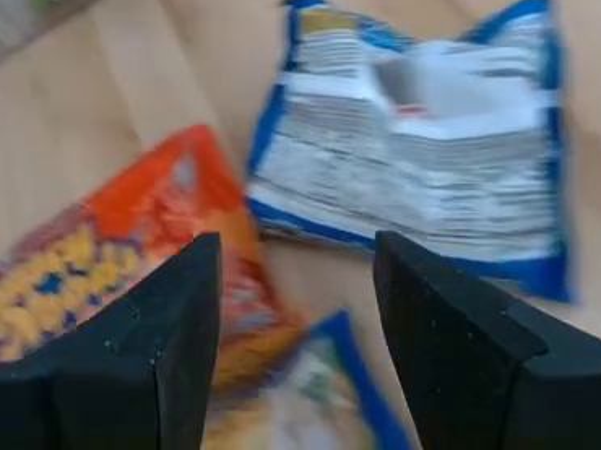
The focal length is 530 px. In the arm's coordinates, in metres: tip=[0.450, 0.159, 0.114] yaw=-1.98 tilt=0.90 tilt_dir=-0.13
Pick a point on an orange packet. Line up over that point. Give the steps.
Orange packet: pixel (75, 263)
Where the gripper would land: (378, 343)
Offset right in the image ~ -0.118 m
Offset up in the image ~ 0.032 m
Image right, in the arm's axes = (cos(yaw), sin(yaw)) = (cos(-1.98), sin(-1.98)) = (-0.398, -0.917)
Image up, in the arm's axes = (-sin(yaw), cos(yaw)) = (0.917, -0.398)
Move = offset right * image right + offset up * image up = -0.118 * (-0.398, -0.917) + 0.032 * (0.917, -0.398) = (0.076, 0.095) m
New position = tip + move = (0.450, 0.159) + (0.076, 0.095) = (0.526, 0.254) m
Distance to move = sqrt(0.076**2 + 0.095**2) = 0.122 m
Lined up before moving (within 0.02 m)? 0.122 >= 0.02, so no
